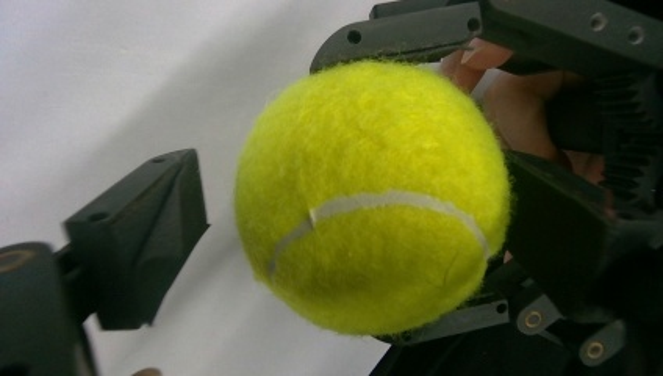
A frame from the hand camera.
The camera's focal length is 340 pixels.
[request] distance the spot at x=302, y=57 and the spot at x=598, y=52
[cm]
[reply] 11.3
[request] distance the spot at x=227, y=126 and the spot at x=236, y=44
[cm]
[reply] 3.5
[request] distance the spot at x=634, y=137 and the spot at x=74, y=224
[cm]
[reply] 13.2
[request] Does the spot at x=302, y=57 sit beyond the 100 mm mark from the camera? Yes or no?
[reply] yes
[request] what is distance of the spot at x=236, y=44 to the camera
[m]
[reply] 0.145
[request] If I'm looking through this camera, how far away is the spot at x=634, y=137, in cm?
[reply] 8.6
